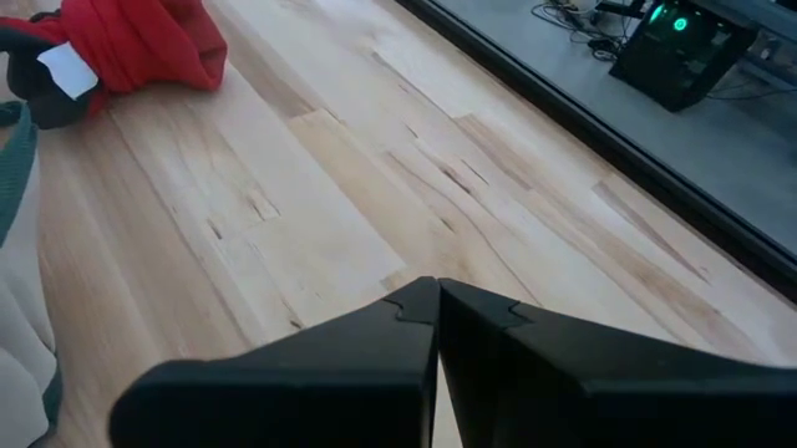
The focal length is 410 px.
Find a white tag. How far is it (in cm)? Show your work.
Pixel: (76, 79)
Opposite edges: (55, 80), (80, 58)
Apparent size = √((80 − 55)² + (80 − 58)²) = 33 px
True size ≈ 2.0 cm
Depth = focal length × true size / apparent size = 410 × 2.0 / 33 = 24.8 cm
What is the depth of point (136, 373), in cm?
17.7
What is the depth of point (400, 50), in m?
0.404
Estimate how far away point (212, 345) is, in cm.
19.1
